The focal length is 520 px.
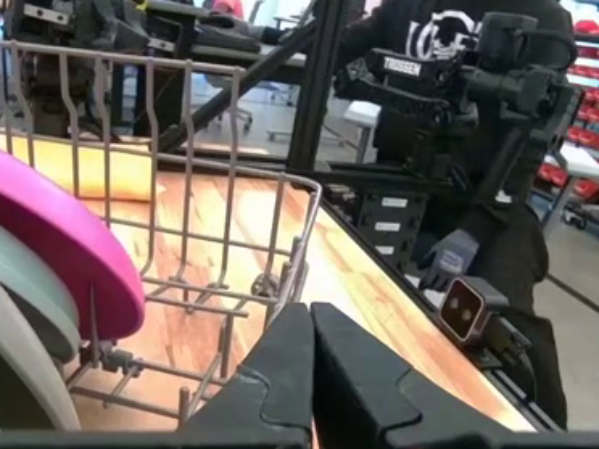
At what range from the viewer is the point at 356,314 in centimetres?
46.0

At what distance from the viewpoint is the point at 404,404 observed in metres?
0.07

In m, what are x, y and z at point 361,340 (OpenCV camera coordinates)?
(0.010, 0.019, 0.086)

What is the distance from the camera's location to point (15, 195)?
0.19 meters

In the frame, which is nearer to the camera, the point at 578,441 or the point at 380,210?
the point at 578,441

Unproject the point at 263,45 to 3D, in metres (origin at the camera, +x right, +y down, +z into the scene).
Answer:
(-0.104, -0.498, 1.466)

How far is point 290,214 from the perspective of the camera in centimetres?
67.0

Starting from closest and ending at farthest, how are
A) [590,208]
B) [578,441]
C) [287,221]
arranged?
[578,441]
[287,221]
[590,208]

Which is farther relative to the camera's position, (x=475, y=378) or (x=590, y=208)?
(x=590, y=208)

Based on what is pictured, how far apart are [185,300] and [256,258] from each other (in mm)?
115

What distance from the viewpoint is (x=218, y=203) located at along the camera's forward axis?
0.66 meters

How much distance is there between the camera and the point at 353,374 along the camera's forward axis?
0.244 feet

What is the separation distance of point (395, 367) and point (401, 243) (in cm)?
92.7

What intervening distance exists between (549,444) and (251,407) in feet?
0.12

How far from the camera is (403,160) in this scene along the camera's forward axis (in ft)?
3.34

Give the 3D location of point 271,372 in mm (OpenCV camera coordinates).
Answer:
(-4, 21, 73)

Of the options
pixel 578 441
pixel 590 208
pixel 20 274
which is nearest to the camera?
pixel 578 441

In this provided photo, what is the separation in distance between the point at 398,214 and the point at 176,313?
625 millimetres

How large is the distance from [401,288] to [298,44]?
1.463 feet

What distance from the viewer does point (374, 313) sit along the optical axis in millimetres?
469

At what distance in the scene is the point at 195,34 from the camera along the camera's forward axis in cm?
133.6

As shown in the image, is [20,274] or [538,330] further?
[538,330]

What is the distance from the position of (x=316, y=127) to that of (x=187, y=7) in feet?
2.21
